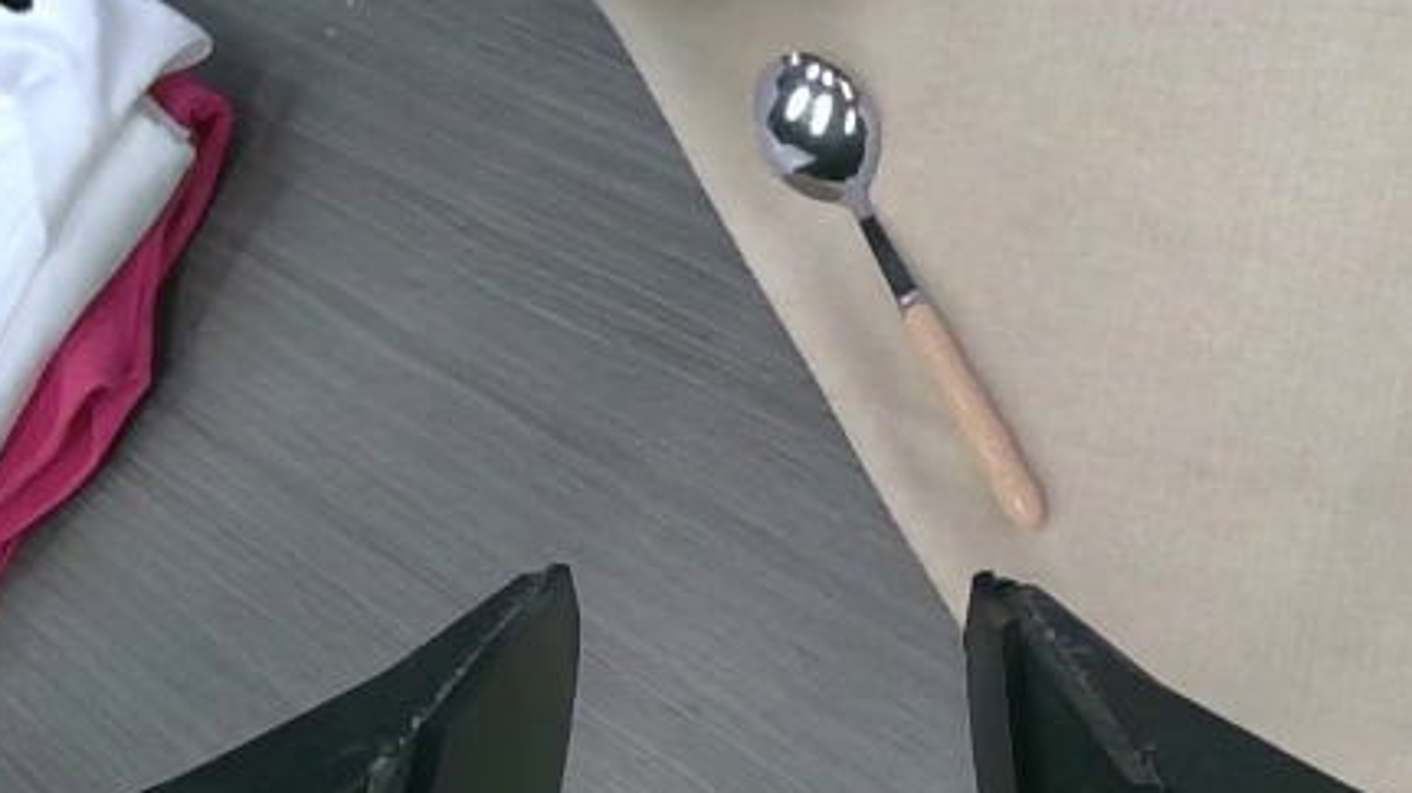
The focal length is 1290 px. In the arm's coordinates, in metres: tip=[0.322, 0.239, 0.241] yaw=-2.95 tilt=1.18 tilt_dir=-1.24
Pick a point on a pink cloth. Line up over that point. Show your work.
Pink cloth: pixel (76, 414)
Where the gripper would land: (1045, 740)
Error right in the image ≈ -0.339 m
Error up in the image ≈ 0.120 m
Image right, in the arm's axes = (cos(yaw), sin(yaw)) = (cos(-2.95), sin(-2.95)) = (-0.982, -0.190)
Image up, in the arm's axes = (-sin(yaw), cos(yaw)) = (0.190, -0.982)
Move = error right × image right + error up × image up = -0.339 × (-0.982, -0.190) + 0.120 × (0.190, -0.982) = (0.356, -0.053) m
Goal = tip + move = (0.322, 0.239) + (0.356, -0.053) = (0.678, 0.186) m
Length of the move = √(0.356² + (-0.053)²) = 0.360 m
Already lined up (within 0.02 m)? 0.360 ≥ 0.02, so no
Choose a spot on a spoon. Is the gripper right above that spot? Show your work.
Spoon: pixel (817, 126)
Where the gripper would land: (1045, 740)
Error right in the image ≈ -0.060 m
Error up in the image ≈ 0.190 m
Image right, in the arm's axes = (cos(yaw), sin(yaw)) = (cos(-2.95), sin(-2.95)) = (-0.982, -0.190)
Image up, in the arm's axes = (-sin(yaw), cos(yaw)) = (0.190, -0.982)
Move = error right × image right + error up × image up = -0.060 × (-0.982, -0.190) + 0.190 × (0.190, -0.982) = (0.095, -0.175) m
Goal = tip + move = (0.322, 0.239) + (0.095, -0.175) = (0.417, 0.064) m
Length of the move = √(0.095² + (-0.175)²) = 0.199 m
Lined up (within 0.02 m)? 0.199 ≥ 0.02, so no
